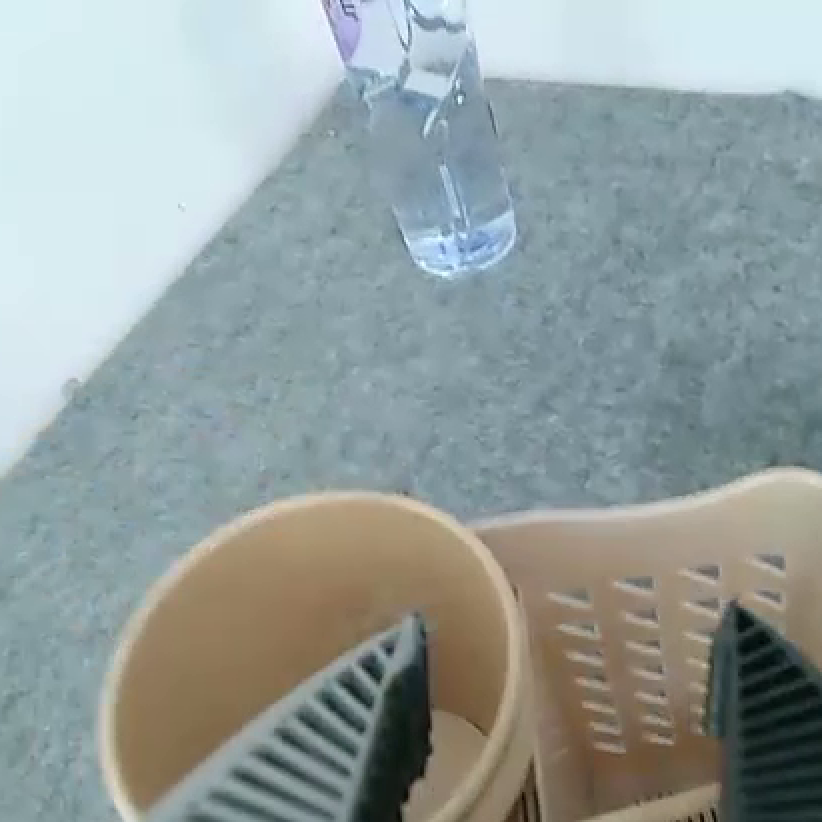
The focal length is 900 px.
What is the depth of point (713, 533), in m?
0.201
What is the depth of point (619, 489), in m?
0.387
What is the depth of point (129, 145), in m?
0.487
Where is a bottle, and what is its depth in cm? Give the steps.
Position in the image: (435, 141)
Edges: (373, 144), (490, 109)
Span in the image = √((490 − 373)² + (144 − 109)²) = 122 px
Physical span ≈ 5.9 cm
Depth = focal length × physical span / span in the image = 900 × 5.9 / 122 = 43.5 cm
